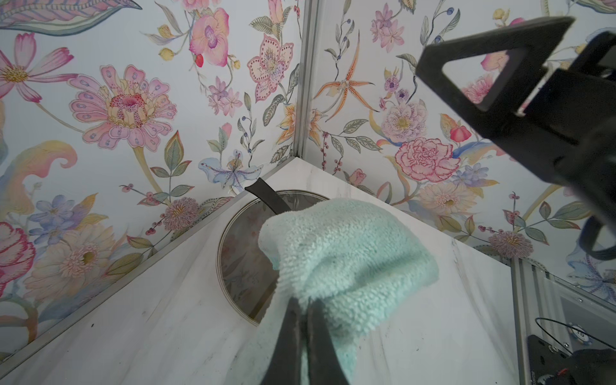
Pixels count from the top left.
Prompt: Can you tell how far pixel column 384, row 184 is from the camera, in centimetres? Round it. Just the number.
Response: 73

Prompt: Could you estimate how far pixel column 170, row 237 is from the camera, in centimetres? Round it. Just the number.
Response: 54

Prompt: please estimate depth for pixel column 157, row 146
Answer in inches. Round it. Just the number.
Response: 17

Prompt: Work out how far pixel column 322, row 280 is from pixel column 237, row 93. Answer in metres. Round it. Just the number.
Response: 0.54

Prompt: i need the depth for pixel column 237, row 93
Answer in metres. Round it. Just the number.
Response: 0.54

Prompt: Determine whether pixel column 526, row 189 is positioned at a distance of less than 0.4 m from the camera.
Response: No

